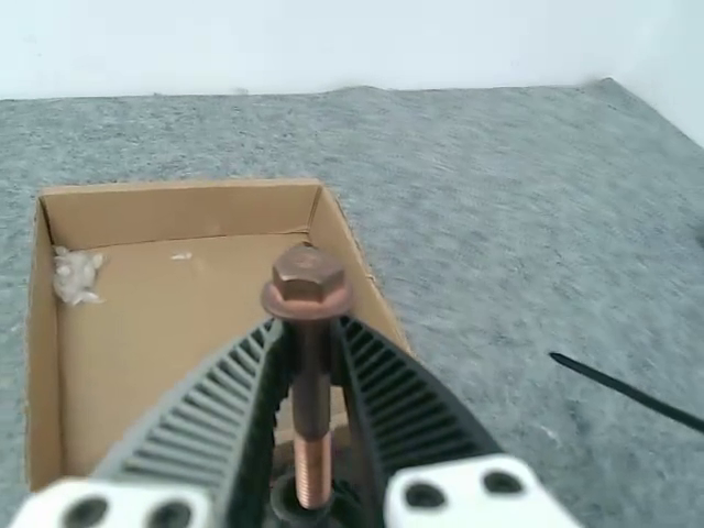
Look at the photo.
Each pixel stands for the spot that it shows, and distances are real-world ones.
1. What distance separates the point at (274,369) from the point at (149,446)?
That's roughly 3.0 cm.
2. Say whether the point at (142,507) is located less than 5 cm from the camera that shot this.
no
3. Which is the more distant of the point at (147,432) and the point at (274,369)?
The point at (274,369), by depth.
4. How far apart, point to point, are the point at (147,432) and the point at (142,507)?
Around 1.8 cm.
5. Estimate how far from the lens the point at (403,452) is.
I'd estimate 8.5 cm.
